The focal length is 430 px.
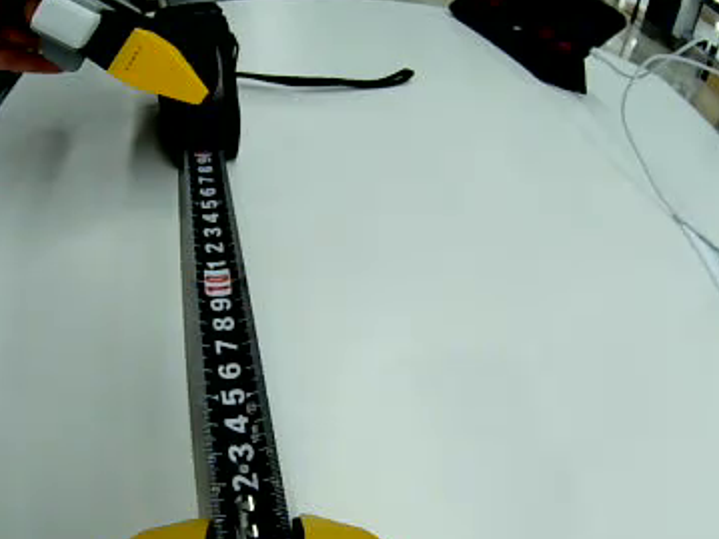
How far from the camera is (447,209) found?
0.781ft

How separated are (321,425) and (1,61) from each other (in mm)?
280

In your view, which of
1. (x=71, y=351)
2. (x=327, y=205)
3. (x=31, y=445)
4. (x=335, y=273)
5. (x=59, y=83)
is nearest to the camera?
(x=31, y=445)

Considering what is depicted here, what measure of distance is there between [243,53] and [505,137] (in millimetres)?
236

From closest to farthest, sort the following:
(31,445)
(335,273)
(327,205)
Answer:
(31,445) → (335,273) → (327,205)

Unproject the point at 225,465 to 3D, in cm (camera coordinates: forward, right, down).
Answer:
(11.1, -3.8, 5.8)

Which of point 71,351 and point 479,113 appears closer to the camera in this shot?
point 71,351

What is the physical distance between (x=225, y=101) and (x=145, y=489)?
0.190 metres

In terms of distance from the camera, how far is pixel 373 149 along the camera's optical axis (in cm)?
26.3

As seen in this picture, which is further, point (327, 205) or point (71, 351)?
point (327, 205)

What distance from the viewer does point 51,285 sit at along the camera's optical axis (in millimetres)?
163

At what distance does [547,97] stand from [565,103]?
0.025m

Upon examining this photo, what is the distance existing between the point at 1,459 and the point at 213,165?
0.584 feet

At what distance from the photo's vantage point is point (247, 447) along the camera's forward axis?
11.6 cm

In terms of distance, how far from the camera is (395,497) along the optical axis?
5.40 inches

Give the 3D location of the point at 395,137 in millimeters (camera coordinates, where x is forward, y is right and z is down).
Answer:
(276, 27, -88)

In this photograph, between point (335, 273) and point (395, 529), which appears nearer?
point (395, 529)

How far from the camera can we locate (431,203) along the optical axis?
23.9 centimetres

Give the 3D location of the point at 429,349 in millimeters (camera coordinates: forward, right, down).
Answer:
(179, 31, 34)

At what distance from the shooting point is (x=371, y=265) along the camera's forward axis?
0.202m

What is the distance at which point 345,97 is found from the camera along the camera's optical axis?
303mm

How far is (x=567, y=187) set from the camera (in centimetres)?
28.4

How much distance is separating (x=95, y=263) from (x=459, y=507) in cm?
19.4
